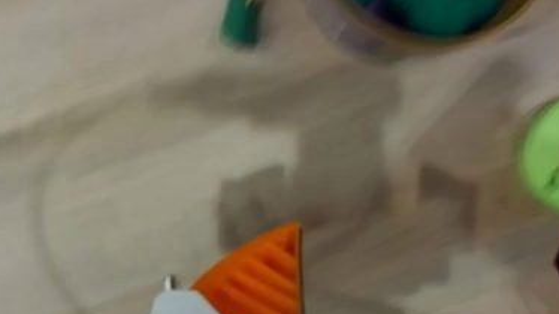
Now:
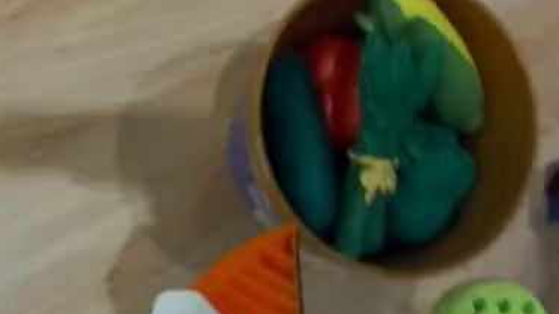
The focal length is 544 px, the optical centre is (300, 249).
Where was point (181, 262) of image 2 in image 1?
[336, 29]
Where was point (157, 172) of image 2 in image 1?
out of view
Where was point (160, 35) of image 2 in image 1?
out of view
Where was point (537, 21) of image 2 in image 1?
out of view
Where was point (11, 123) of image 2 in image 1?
out of view
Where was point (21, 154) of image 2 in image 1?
out of view
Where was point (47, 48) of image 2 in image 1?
out of view
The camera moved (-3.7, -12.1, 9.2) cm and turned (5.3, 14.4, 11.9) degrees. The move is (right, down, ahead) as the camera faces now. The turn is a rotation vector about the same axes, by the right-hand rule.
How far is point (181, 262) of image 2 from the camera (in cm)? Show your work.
In image 1: (336, 29)
Lens distortion: small
Without the rotation = (336, 29) rotated by (-5.3, -14.4, -11.9) degrees = (159, 92)
Shift in y = 92 - 262 = -170 px
Pixels from centre = 92 - 249 = -157 px
Depth = (focal length * move down - pixels from centre * move ahead) / shift = (544 * (-12.1) - (-157) * 9.2) / (-170) = (-6582.4 - (-1444.4)) / (-170) = -5138 / (-170) = 30.2 cm
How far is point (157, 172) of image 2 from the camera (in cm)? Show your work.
In image 1: out of view, so can't triangulate
Depth ≈ 30.0 cm
